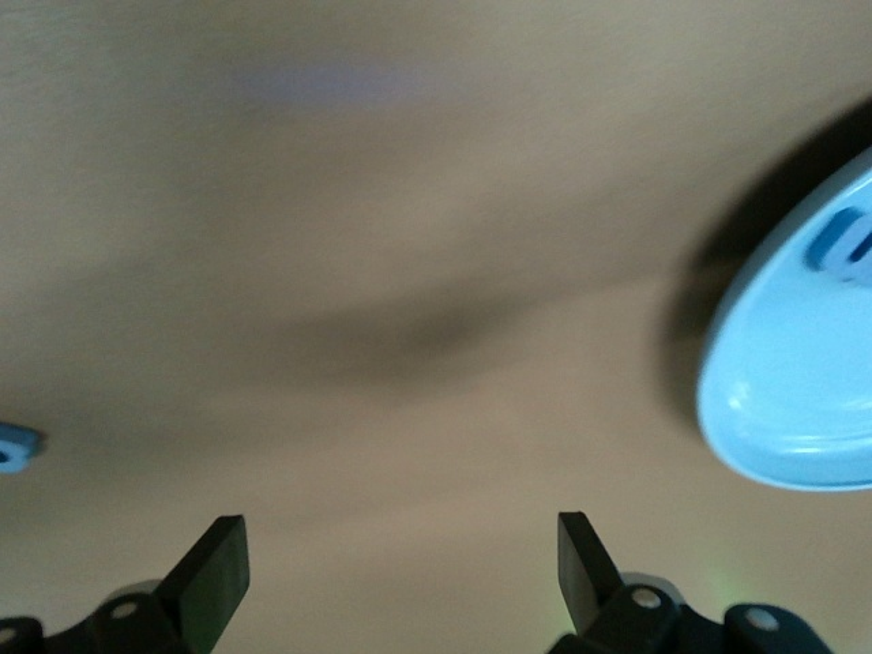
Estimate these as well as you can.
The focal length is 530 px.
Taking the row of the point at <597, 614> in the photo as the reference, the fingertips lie above it.
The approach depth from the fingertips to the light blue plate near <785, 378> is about 69 mm.
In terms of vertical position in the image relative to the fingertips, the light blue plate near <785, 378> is further up.
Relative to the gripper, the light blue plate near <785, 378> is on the right.
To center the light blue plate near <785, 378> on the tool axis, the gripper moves 164 mm right and 30 mm up.
